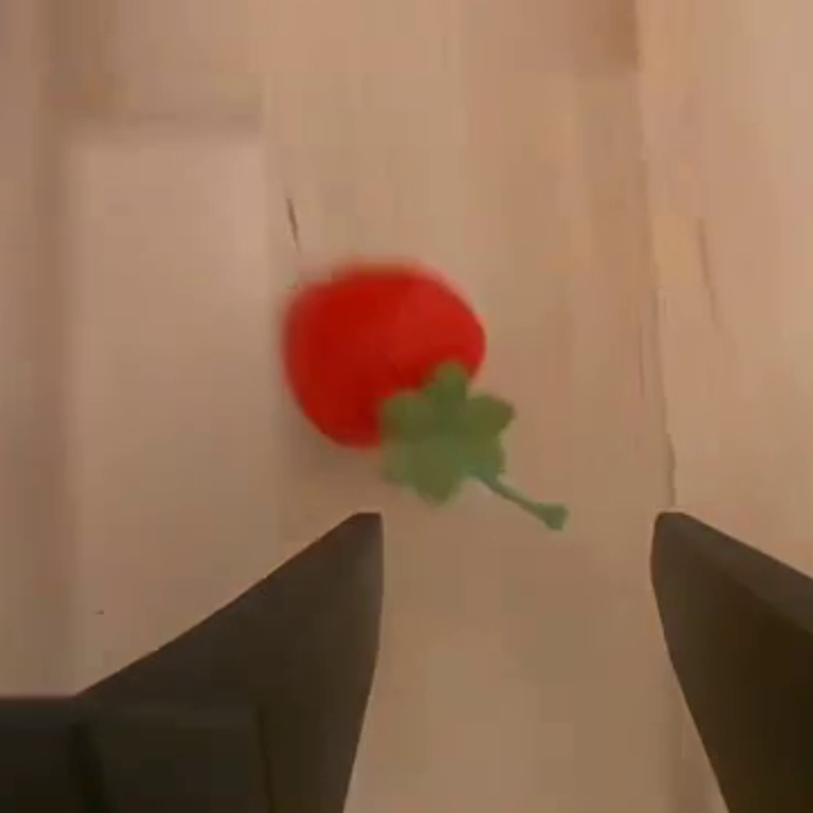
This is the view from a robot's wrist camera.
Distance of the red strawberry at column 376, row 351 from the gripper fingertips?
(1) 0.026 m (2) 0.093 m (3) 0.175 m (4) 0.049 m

4

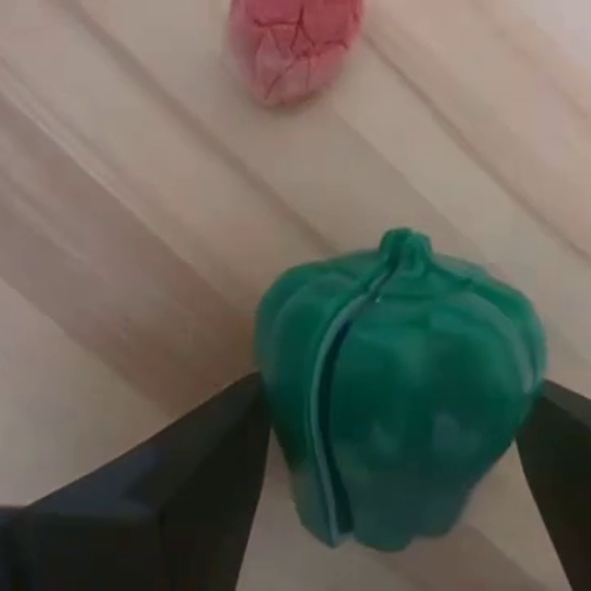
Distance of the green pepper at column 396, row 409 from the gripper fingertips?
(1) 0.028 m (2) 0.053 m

1

